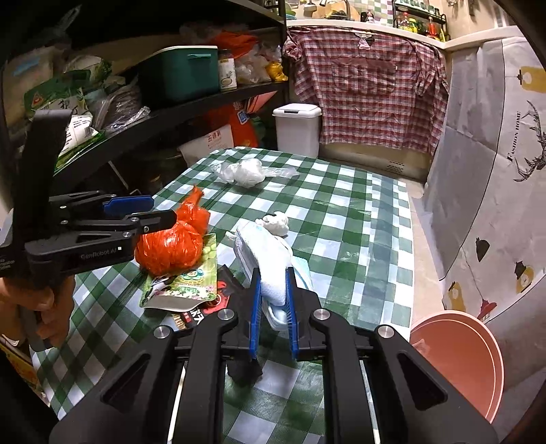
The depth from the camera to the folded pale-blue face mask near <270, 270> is 0.123 m.
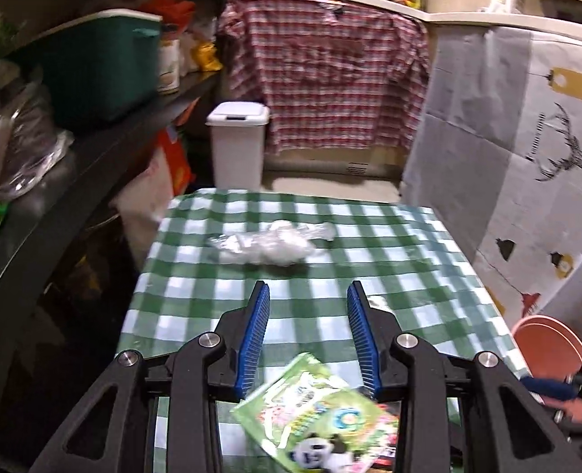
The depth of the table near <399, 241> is 0.416 m.
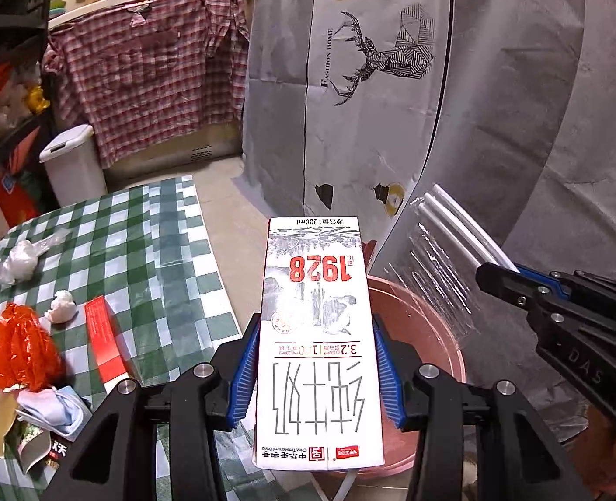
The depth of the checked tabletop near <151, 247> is 0.301 m.
